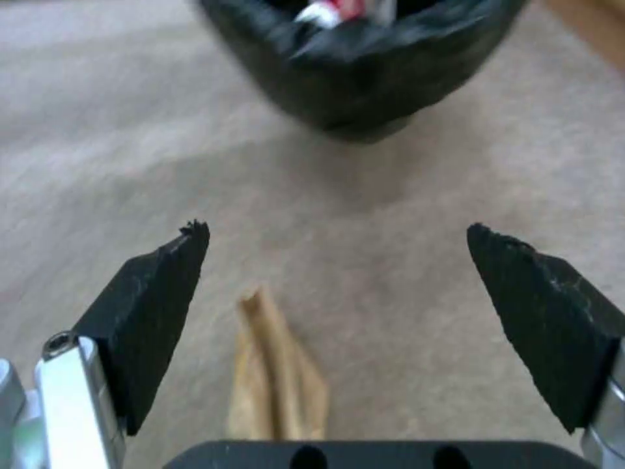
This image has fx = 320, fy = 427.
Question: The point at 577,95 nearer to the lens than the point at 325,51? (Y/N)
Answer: N

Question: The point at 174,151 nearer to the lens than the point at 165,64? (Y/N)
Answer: Y

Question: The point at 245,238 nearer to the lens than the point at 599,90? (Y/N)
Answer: Y

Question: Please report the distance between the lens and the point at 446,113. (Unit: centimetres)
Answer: 42.3 cm, roughly.

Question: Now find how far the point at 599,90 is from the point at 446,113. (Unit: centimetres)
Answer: I'd say 23.0 cm.

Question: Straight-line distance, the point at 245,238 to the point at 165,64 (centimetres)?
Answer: Roughly 28.5 cm in a straight line.

